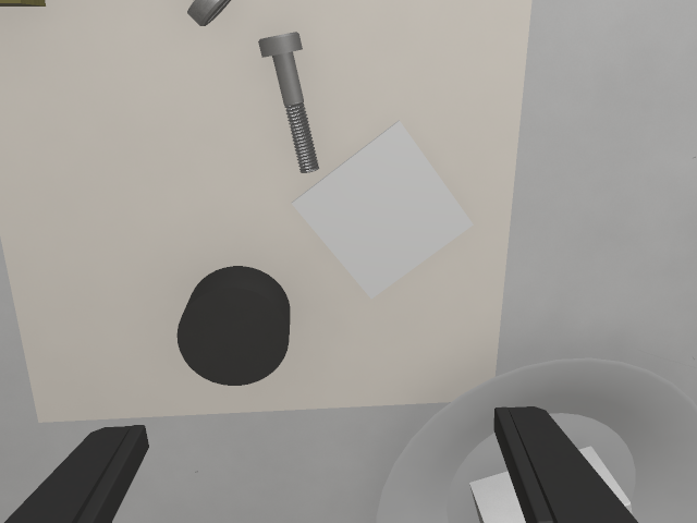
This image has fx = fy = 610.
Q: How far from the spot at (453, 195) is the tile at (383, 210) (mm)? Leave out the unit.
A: 38
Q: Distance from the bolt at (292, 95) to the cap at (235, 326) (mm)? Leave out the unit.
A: 115
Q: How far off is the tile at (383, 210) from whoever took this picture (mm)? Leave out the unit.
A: 317
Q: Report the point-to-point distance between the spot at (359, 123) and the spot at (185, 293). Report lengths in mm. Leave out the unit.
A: 128
